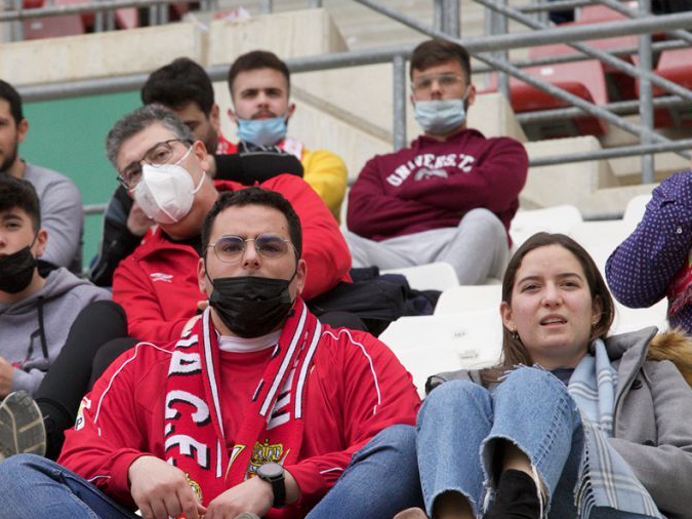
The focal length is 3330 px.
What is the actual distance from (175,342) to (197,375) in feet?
1.27

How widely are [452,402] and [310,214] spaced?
3.01 m

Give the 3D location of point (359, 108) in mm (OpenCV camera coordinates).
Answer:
(53, -604, 13313)

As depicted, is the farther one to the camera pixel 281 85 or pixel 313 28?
pixel 313 28

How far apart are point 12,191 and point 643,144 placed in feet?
10.3

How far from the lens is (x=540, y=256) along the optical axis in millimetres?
6680

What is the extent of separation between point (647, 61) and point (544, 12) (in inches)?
112

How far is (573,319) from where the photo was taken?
21.3 feet

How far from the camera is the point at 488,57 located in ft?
39.6

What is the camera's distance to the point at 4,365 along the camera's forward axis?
813 centimetres

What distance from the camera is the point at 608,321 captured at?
21.7 ft

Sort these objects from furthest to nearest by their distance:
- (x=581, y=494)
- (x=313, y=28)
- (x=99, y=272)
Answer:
1. (x=313, y=28)
2. (x=99, y=272)
3. (x=581, y=494)

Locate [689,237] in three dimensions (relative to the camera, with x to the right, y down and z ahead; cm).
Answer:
(78, -5, 755)

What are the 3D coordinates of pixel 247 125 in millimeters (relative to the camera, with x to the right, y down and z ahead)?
(-310, -422, 10492)

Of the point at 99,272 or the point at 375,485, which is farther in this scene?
the point at 99,272

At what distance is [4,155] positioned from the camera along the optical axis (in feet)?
34.9

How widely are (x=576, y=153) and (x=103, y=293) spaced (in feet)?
10.3

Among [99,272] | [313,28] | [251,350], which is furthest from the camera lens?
[313,28]

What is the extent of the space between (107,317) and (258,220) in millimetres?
1641

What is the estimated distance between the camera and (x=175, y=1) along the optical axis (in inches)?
543

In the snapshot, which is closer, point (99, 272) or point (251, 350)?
point (251, 350)

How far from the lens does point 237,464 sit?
6.00 meters

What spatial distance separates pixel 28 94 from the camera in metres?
12.5
